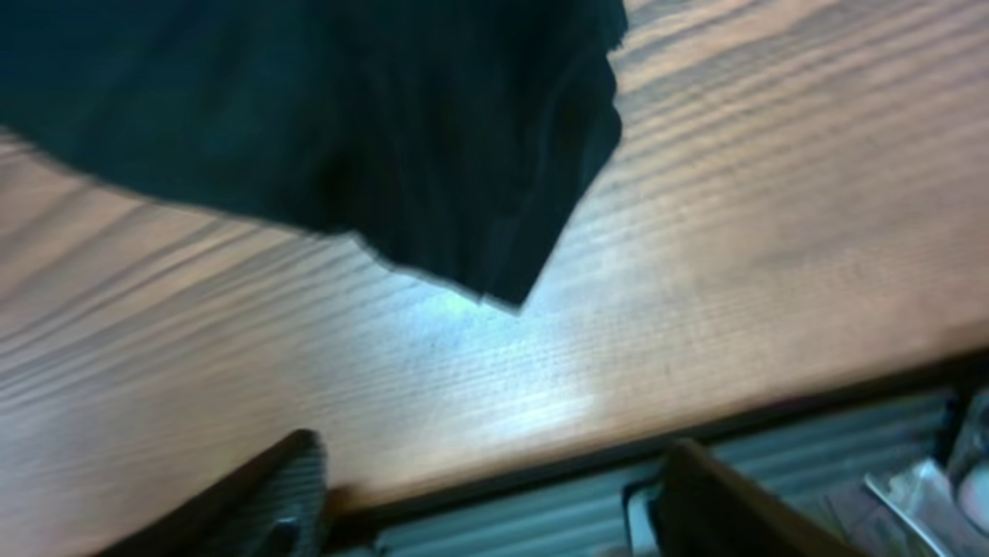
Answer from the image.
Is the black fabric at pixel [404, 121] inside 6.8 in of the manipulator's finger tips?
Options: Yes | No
Yes
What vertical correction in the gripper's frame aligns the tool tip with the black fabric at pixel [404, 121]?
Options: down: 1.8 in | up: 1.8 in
up: 1.8 in
